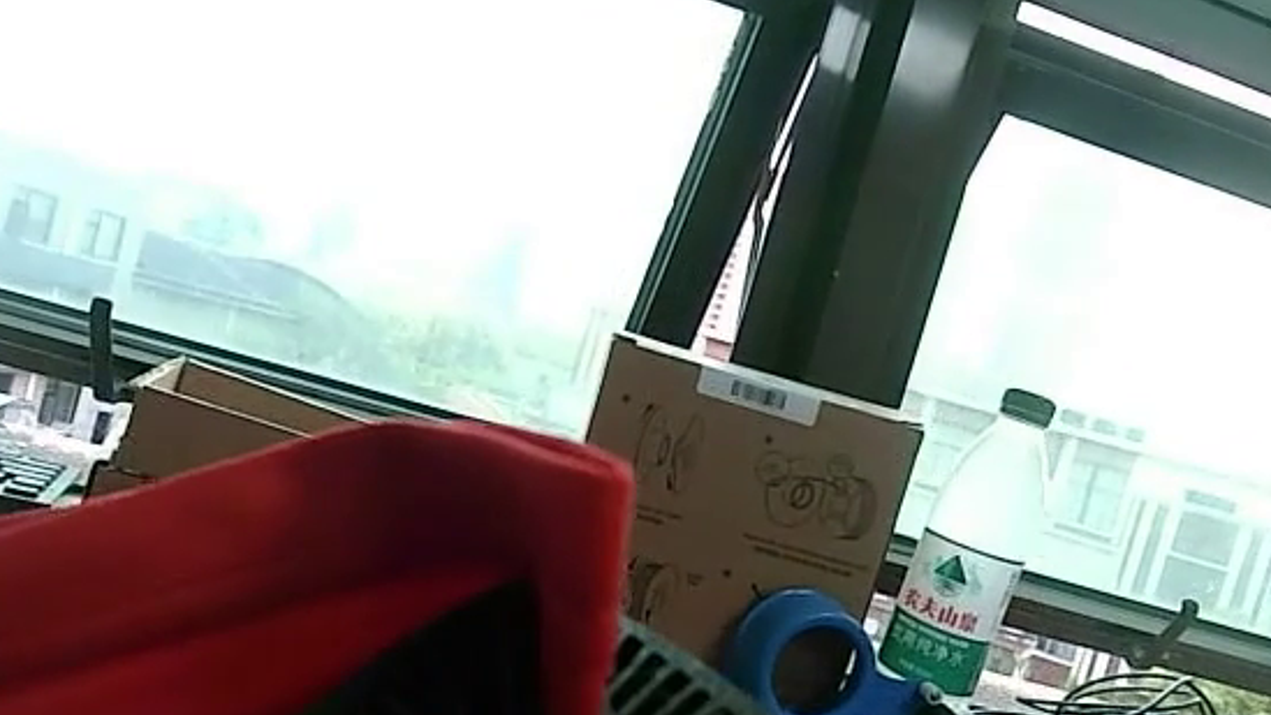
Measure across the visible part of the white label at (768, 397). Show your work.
Actual size ≈ 6.7 cm
Opposite edges: (700, 377), (818, 413)
Size in the image = √((818 − 700)² + (413 − 377)²) = 123 px
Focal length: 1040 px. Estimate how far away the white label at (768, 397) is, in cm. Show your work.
Distance from the camera = focal length × actual size / size in the image = 1040 × 6.7 / 123 = 56.7 cm
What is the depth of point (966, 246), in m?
0.923
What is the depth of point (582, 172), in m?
0.892
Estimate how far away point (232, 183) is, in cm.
85.9
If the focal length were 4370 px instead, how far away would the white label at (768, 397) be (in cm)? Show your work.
Distance from the camera = focal length × actual size / size in the image = 4370 × 6.7 / 123 = 238.0 cm
